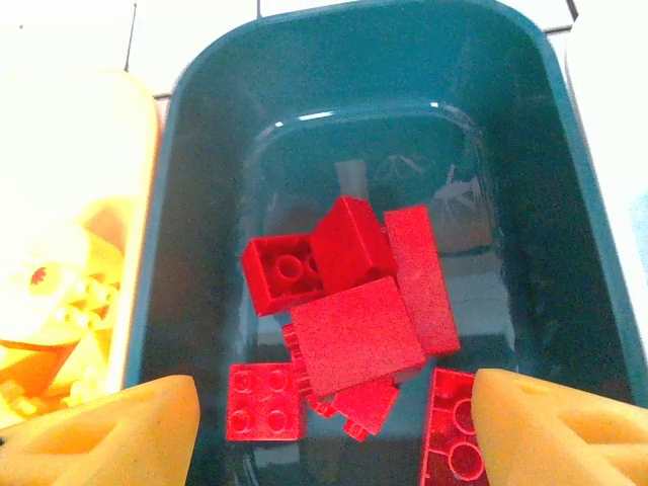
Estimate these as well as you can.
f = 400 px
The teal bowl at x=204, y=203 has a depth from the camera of 193 mm.
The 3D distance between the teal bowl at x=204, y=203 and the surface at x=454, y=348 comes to 130 mm.
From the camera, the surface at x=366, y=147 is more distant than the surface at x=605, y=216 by 95 mm.
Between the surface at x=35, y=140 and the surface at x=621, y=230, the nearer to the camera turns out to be the surface at x=621, y=230.
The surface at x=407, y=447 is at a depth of 174 mm.
